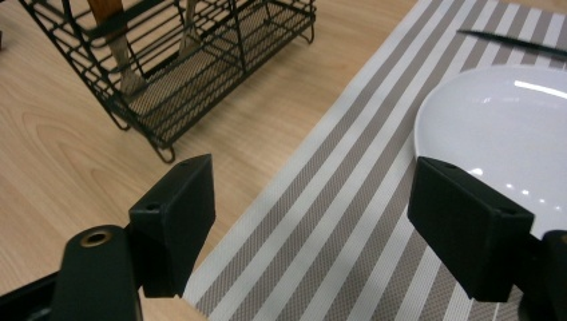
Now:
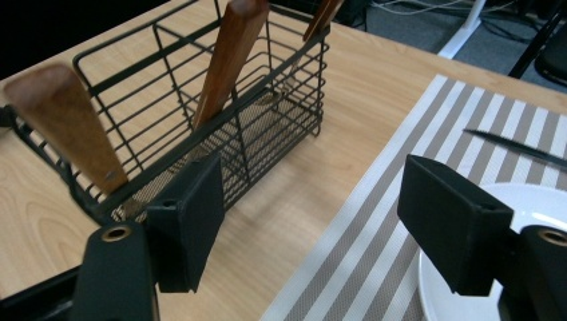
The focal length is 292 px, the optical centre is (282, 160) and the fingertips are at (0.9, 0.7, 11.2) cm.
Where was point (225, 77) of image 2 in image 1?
out of view
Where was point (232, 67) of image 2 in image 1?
out of view
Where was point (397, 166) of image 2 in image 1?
[391, 65]
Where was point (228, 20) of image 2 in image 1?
out of view
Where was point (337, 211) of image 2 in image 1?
[332, 104]
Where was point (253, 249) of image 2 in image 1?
[253, 137]
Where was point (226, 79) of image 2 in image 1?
out of view
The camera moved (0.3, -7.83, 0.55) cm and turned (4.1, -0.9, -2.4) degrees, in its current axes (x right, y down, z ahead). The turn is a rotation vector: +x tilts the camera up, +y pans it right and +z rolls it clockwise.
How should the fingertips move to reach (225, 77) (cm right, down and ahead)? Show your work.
Same point in image 1: out of view, so can't triangulate
Depth by eye ≈ 13.2 cm
Right of the camera = (x − centre x) × depth / focal length = (225 − 282) × 13.2 / 292 = -2.6 cm
Down from the camera = (y − centre y) × depth / focal length = (77 − 160) × 13.2 / 292 = -3.8 cm
From the fingertips = (right, down, depth) − fingertips = (-2.6, -3.8, 13.2) − (0.9, 0.7, 11.2) = (-3.5, -4.5, 2.0) cm
Is that point where the fingertips would close? no
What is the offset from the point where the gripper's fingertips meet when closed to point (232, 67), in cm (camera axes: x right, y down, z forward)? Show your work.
Same point in image 1: out of view, so can't triangulate
Depth by eye ≈ 12.6 cm
Right of the camera = (x − centre x) × depth / focal length = (232 − 282) × 12.6 / 292 = -2.2 cm
Down from the camera = (y − centre y) × depth / focal length = (67 − 160) × 12.6 / 292 = -4.0 cm
From the fingertips = (right, down, depth) − fingertips = (-2.2, -4.0, 12.6) − (0.9, 0.7, 11.2) = (-3.1, -4.7, 1.4) cm
Is that point where the fingertips would close? no
